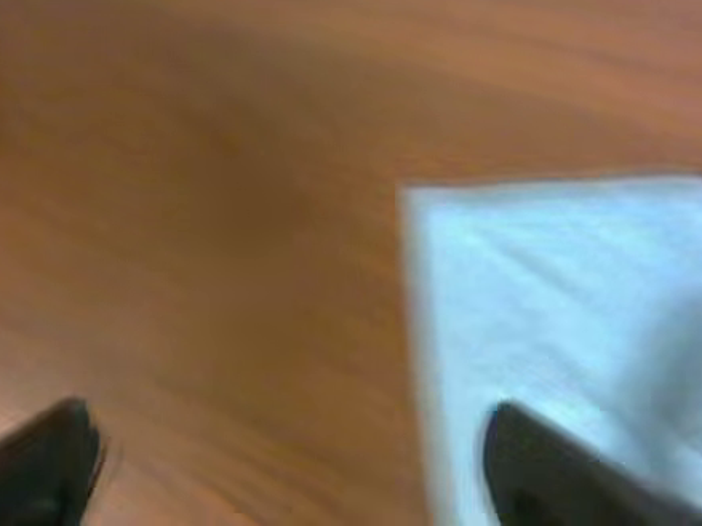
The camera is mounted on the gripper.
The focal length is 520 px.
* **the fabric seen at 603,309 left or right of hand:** right
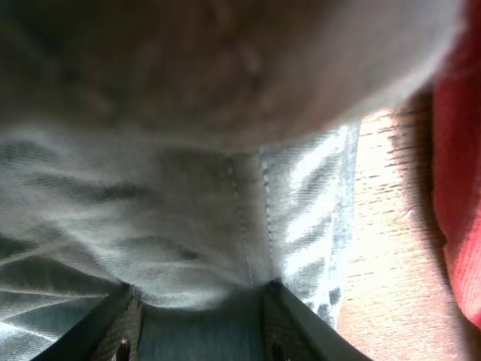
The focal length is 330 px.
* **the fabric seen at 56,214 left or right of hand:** left
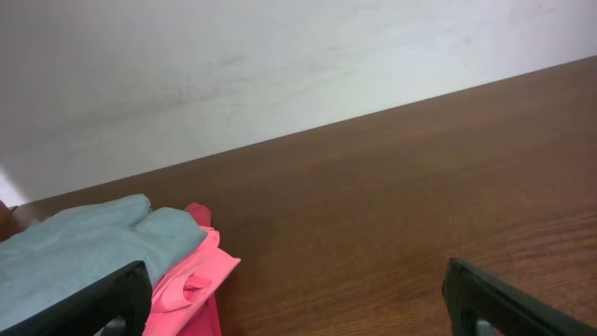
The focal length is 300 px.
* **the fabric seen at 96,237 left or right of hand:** left
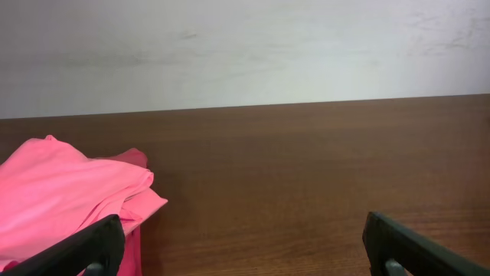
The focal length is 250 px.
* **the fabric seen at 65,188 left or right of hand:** left
